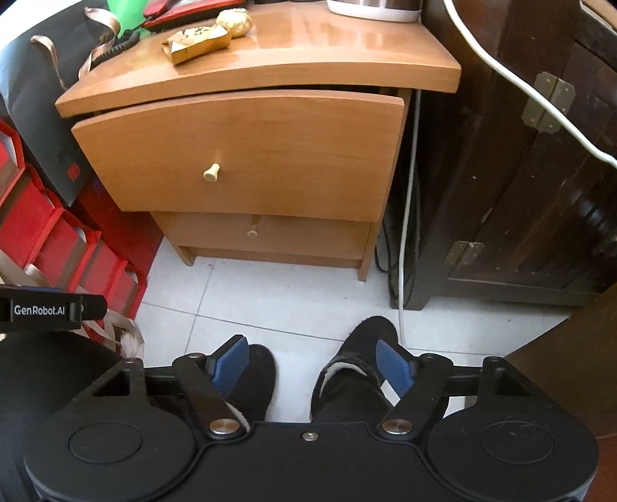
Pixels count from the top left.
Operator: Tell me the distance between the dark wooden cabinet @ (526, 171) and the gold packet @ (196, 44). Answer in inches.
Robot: 14.1 in
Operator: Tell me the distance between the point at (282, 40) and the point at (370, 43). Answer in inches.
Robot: 3.4 in
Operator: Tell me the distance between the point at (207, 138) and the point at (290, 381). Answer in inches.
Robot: 17.6 in
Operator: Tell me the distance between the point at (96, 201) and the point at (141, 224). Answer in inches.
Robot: 6.5 in
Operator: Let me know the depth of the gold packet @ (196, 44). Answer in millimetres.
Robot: 202 mm
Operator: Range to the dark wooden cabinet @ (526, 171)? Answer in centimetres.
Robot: 25.2 cm
